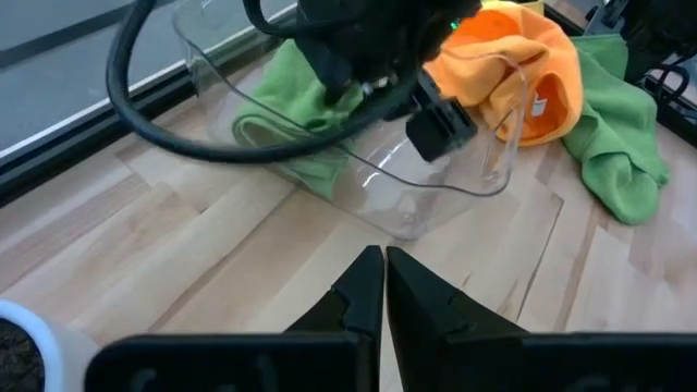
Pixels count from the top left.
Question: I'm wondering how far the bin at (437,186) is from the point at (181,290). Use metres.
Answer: Just about 0.242 m.

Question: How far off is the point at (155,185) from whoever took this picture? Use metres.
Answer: Estimated at 0.275 m.

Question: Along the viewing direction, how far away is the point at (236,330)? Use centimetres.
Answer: It's roughly 24.3 cm from the lens.

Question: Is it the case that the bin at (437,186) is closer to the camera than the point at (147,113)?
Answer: No.

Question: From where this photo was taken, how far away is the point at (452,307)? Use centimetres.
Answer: About 6.7 cm from the camera.

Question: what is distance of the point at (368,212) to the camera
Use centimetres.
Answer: Around 31.7 cm.

